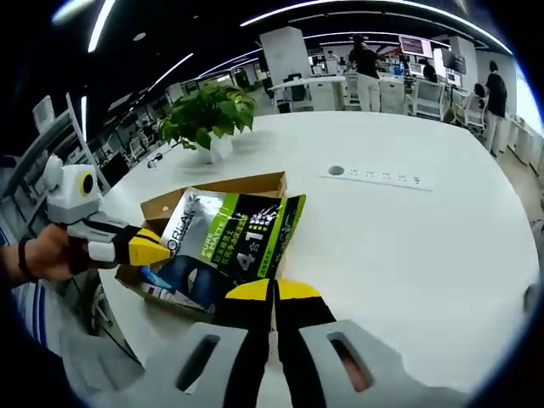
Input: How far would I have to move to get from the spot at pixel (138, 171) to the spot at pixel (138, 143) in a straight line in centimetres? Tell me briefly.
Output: Just about 444.4 cm.
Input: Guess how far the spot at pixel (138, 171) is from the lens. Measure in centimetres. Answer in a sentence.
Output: The depth is 106.0 cm.
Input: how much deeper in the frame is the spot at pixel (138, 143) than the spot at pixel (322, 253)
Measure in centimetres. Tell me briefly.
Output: About 374.5 cm.
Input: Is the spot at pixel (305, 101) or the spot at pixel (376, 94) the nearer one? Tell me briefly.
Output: Going with the spot at pixel (376, 94).
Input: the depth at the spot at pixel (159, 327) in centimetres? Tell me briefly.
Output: Roughly 21.7 cm.
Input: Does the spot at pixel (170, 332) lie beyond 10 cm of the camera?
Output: Yes.
